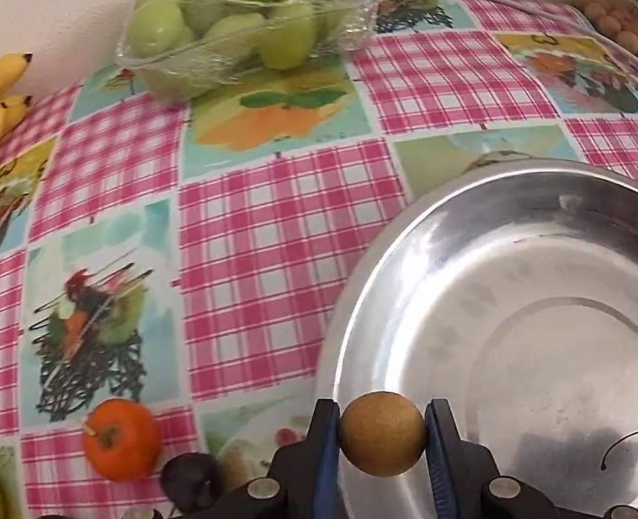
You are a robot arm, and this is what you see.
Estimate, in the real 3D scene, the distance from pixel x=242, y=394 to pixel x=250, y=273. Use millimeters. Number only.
59
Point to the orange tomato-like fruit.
x=122, y=440
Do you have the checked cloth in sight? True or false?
True
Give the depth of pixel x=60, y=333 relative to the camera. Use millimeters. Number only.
201
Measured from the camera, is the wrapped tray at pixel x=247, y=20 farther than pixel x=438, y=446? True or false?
True
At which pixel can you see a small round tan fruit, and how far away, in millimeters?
x=381, y=434, 101 mm
